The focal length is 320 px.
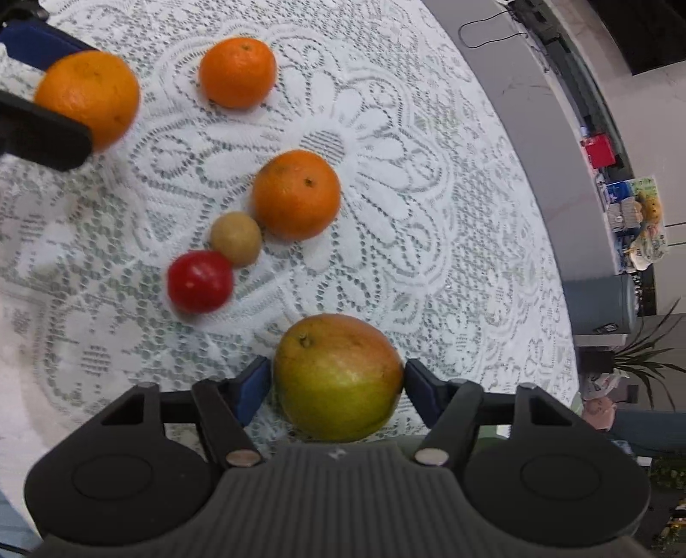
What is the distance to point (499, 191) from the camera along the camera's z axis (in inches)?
12.05

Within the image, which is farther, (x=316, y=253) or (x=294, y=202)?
(x=316, y=253)

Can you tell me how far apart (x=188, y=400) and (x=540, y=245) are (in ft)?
1.34

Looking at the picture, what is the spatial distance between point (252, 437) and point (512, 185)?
0.37 metres

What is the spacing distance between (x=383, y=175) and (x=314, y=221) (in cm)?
9.6

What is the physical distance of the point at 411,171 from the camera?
0.24m

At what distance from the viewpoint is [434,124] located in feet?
0.86

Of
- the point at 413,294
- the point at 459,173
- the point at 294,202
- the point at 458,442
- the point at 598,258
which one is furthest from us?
the point at 598,258

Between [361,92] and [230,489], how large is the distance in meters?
0.26

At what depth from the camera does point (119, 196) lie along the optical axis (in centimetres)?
13.4

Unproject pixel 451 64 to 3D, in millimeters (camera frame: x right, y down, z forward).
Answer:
(137, -270, 301)

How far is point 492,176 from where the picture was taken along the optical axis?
303mm

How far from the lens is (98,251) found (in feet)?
0.42

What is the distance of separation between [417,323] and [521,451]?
173 mm

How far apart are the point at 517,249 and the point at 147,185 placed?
0.34 m

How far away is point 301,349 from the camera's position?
12.1 cm

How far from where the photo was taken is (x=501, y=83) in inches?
40.87

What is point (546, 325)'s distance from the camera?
34.1 centimetres

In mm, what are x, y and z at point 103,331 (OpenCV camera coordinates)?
(-116, 21, 127)

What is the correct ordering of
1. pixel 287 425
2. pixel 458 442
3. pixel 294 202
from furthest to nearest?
pixel 287 425
pixel 294 202
pixel 458 442

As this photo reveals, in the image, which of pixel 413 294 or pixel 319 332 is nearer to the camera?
pixel 319 332

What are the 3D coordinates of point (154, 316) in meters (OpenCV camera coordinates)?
(-0.091, 0.014, 0.142)

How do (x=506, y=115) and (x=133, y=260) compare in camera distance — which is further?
(x=506, y=115)
